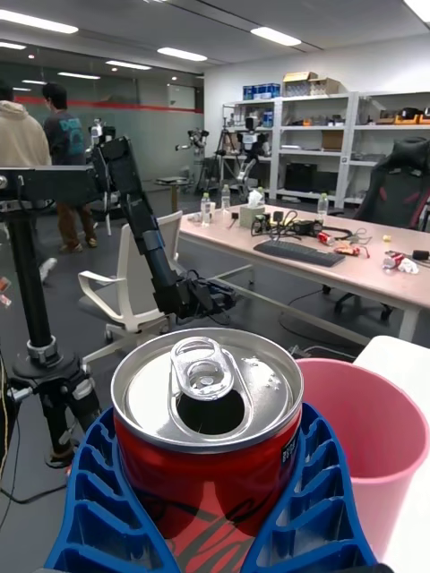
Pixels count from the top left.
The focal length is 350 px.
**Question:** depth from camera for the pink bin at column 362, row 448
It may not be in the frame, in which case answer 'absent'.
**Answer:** 40 centimetres

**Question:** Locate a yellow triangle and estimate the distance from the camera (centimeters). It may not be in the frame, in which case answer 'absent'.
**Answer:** absent

